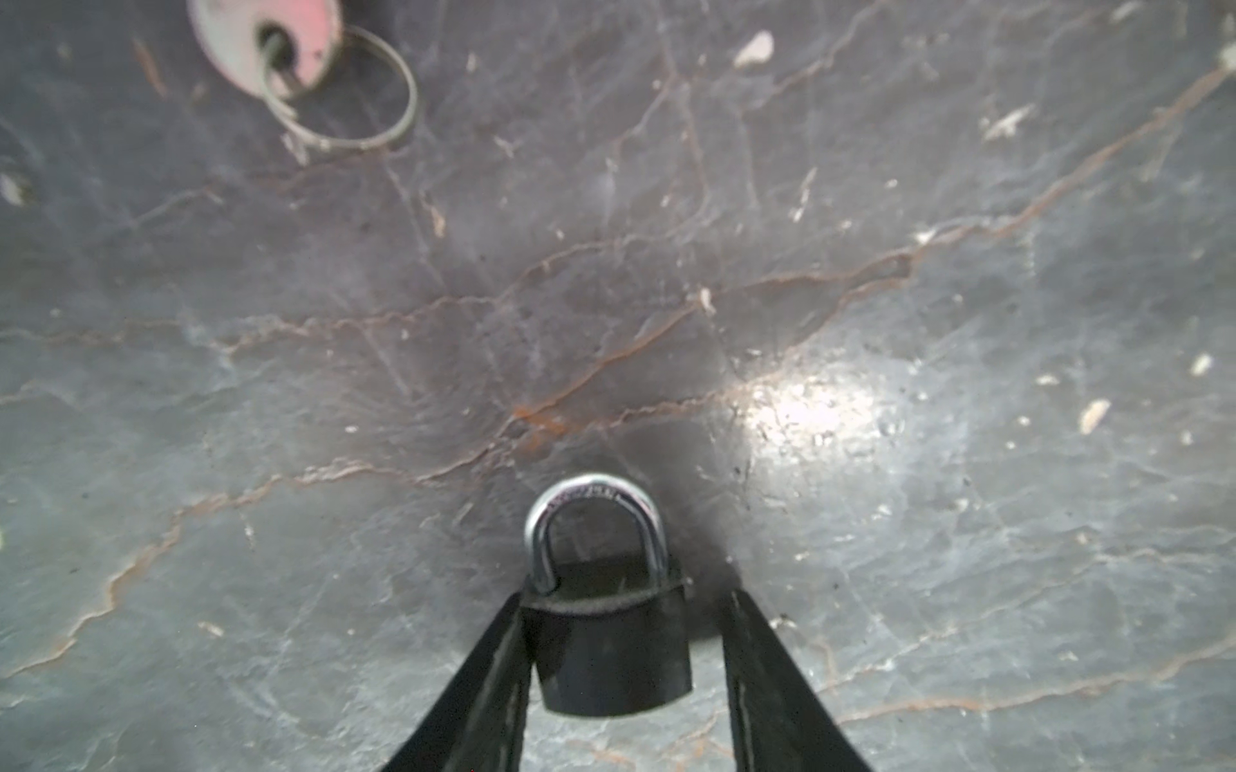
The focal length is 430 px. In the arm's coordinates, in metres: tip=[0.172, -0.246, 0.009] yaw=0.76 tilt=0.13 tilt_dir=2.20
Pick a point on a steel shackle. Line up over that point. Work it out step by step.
Steel shackle: pixel (593, 528)
Spot straight below the gripper: (622, 622)
Offset right in the image ≈ -0.006 m
Offset up in the image ≈ 0.022 m
Image right, in the arm's axes = (cos(yaw), sin(yaw)) = (cos(0.76), sin(0.76)) = (0.725, 0.689)
Image up, in the arm's axes = (-sin(yaw), cos(yaw)) = (-0.689, 0.725)
Move = offset right × image right + offset up × image up = -0.006 × (0.725, 0.689) + 0.022 × (-0.689, 0.725) = (-0.020, 0.012) m
Target = tip + move = (0.172, -0.246) + (-0.020, 0.012) = (0.152, -0.234) m
Length of the move = √((-0.020)² + 0.012²) = 0.023 m
Lined up to begin with (within 0.02 m)? 0.023 ≥ 0.02, so no
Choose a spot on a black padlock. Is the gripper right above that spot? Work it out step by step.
Black padlock: pixel (606, 648)
Spot straight below the gripper: (622, 622)
Offset right in the image ≈ -0.003 m
Offset up in the image ≈ 0.008 m (measured in the arm's xy plane; from this camera angle, the point appears below the landing spot)
Image right, in the arm's axes = (cos(yaw), sin(yaw)) = (cos(0.76), sin(0.76)) = (0.725, 0.689)
Image up, in the arm's axes = (-sin(yaw), cos(yaw)) = (-0.689, 0.725)
Move = offset right × image right + offset up × image up = -0.003 × (0.725, 0.689) + 0.008 × (-0.689, 0.725) = (-0.008, 0.004) m
Target = tip + move = (0.172, -0.246) + (-0.008, 0.004) = (0.164, -0.242) m
Length of the move = √((-0.008)² + 0.004²) = 0.009 m
Lined up (within 0.02 m)? 0.009 < 0.02, so yes
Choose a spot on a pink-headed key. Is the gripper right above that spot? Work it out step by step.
Pink-headed key: pixel (259, 33)
Spot straight below the gripper: (622, 622)
Offset right in the image ≈ -0.047 m
Offset up in the image ≈ 0.100 m
Image right, in the arm's axes = (cos(yaw), sin(yaw)) = (cos(0.76), sin(0.76)) = (0.725, 0.689)
Image up, in the arm's axes = (-sin(yaw), cos(yaw)) = (-0.689, 0.725)
Move = offset right × image right + offset up × image up = -0.047 × (0.725, 0.689) + 0.100 × (-0.689, 0.725) = (-0.103, 0.040) m
Target = tip + move = (0.172, -0.246) + (-0.103, 0.040) = (0.069, -0.206) m
Length of the move = √((-0.103)² + 0.040²) = 0.110 m
Lined up (within 0.02 m)? 0.110 ≥ 0.02, so no
